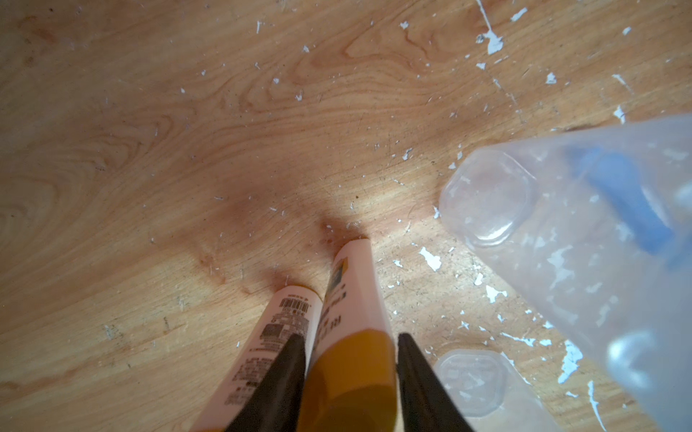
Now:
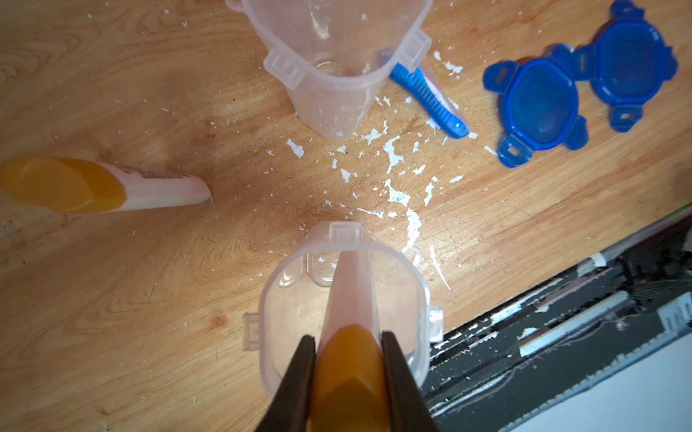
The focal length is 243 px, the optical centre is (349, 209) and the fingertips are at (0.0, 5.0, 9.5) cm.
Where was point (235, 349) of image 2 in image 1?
out of view
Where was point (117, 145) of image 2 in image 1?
[218, 250]
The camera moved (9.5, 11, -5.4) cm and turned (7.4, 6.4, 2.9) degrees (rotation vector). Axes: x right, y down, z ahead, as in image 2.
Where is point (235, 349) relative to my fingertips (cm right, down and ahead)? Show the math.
In image 1: out of view, so can't triangulate
Depth ~ 23.9 cm
Right of the camera ~ -11.3 cm
Down from the camera ~ 12.9 cm
From the fingertips = (right, down, depth) - fingertips = (-11.3, 12.9, 23.9) - (0.0, 5.0, 9.5) = (-11.3, 7.9, 14.4) cm
Is that point where the fingertips would close? no
